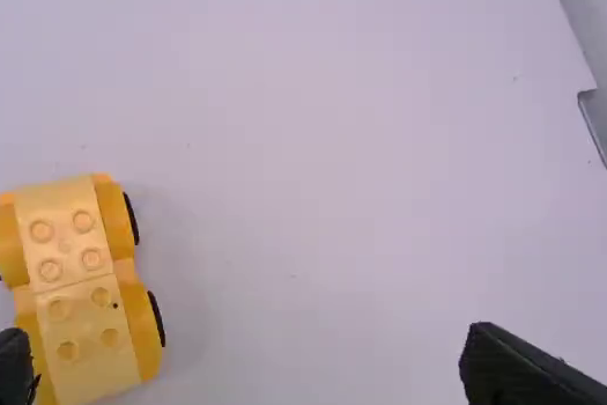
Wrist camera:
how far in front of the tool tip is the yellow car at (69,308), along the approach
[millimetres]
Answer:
65 mm ahead.
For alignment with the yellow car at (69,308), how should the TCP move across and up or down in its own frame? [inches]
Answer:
Move 2.7 in to the left and 1.8 in down.
